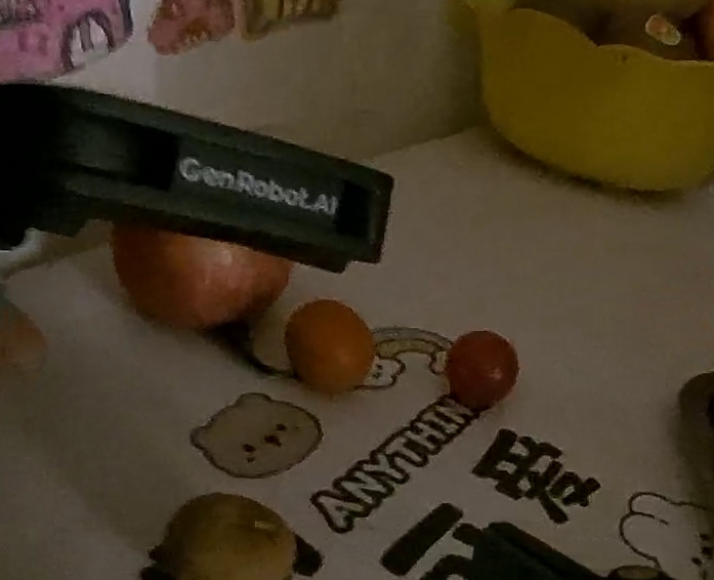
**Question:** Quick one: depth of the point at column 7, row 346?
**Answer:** 16.0 cm.

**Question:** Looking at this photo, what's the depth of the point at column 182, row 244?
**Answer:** Depth: 24.0 cm.

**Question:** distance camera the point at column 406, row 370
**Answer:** That's 26.3 cm.

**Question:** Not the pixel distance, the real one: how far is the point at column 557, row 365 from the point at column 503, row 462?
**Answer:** Around 6.7 cm.

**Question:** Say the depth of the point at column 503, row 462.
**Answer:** About 22.6 cm.

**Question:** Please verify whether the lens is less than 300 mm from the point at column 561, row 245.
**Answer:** nope

